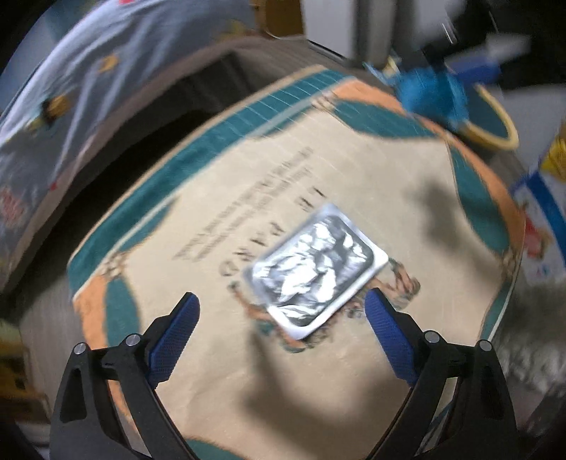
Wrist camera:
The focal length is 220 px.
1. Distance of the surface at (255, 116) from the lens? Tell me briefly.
The distance between the lens and the surface at (255, 116) is 24.2 cm.
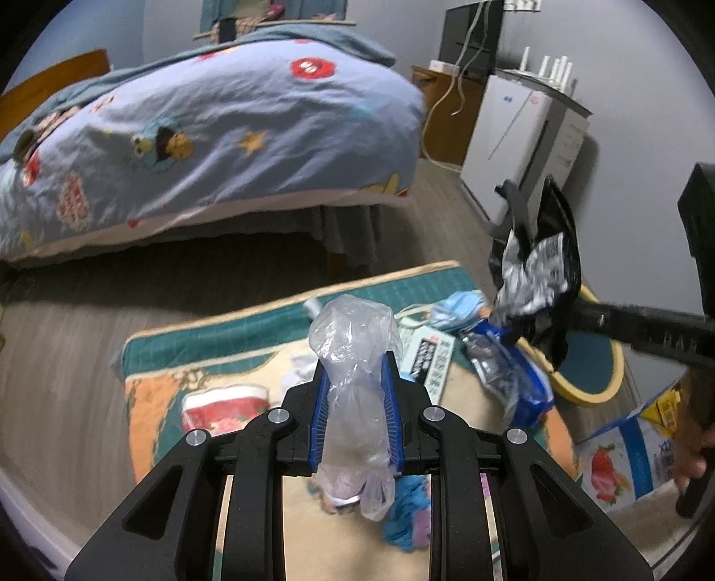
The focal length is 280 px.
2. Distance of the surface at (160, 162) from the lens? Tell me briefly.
The distance between the lens and the surface at (160, 162) is 37.6 cm.
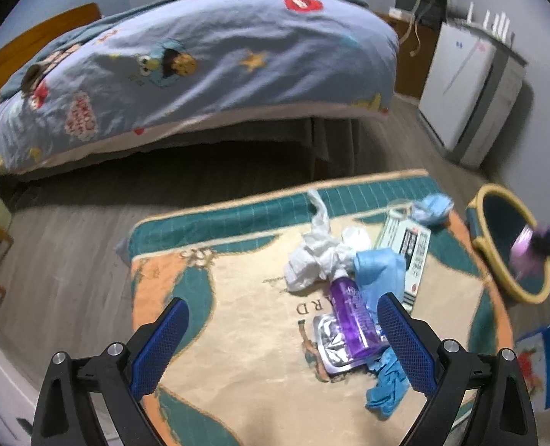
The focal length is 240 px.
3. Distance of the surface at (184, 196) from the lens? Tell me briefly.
The distance between the lens and the surface at (184, 196) is 65.7 cm.
